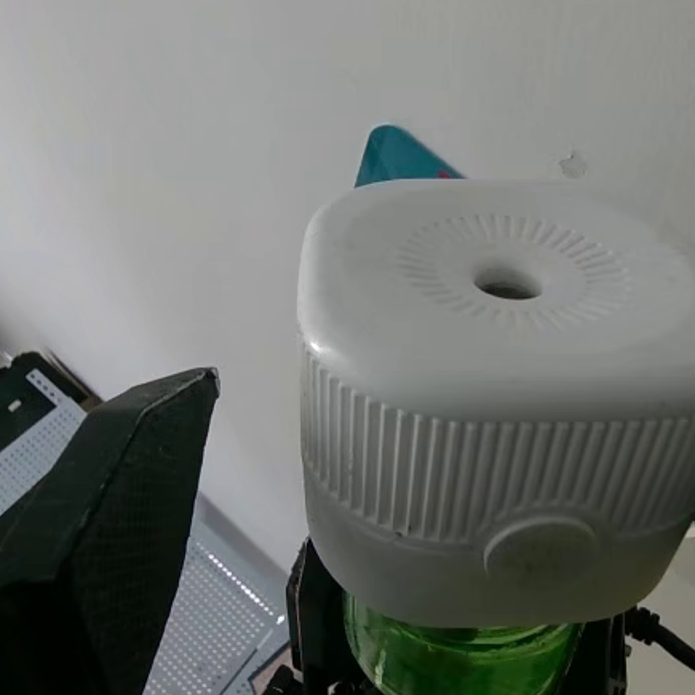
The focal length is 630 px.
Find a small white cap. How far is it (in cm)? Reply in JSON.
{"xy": [532, 371], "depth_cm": 6.3}
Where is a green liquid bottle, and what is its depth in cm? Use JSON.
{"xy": [419, 663], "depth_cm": 9.5}
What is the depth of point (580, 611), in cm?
7.8
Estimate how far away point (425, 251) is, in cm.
8.2
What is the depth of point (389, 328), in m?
0.067
